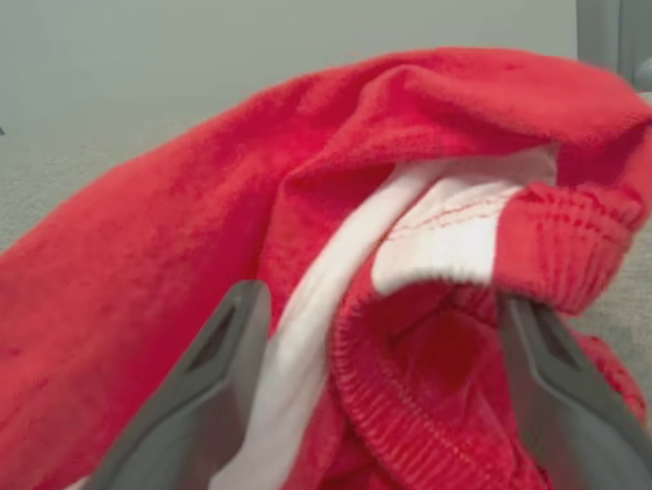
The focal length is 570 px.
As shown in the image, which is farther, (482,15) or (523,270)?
(482,15)

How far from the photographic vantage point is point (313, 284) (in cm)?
11.2

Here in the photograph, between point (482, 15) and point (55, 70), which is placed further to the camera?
point (55, 70)

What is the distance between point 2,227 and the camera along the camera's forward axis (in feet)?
1.063

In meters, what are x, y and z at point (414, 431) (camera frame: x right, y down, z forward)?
(0.018, 0.038, 0.115)

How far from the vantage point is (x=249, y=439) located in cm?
10.4

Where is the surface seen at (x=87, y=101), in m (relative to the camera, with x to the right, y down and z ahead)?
(-0.356, -0.214, 0.883)

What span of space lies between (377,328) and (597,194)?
0.048m

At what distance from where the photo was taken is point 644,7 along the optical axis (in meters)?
0.485

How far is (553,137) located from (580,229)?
0.018 metres

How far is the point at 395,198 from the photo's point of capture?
0.375 ft

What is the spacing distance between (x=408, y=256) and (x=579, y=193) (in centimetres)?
3.3

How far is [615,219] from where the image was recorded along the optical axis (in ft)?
0.323

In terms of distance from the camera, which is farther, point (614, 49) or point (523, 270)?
point (614, 49)

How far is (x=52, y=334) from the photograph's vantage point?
0.108 meters

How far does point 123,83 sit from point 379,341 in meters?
0.805

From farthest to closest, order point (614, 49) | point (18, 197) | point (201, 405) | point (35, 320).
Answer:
point (614, 49)
point (18, 197)
point (35, 320)
point (201, 405)

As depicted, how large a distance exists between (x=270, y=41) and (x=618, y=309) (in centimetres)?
59.0

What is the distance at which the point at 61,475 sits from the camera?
0.101m

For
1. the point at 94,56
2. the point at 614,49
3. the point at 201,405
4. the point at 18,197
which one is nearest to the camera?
the point at 201,405

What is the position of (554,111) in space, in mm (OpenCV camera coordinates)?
(42, -25, 103)

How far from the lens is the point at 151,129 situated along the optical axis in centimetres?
38.7

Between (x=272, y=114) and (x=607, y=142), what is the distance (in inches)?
2.74
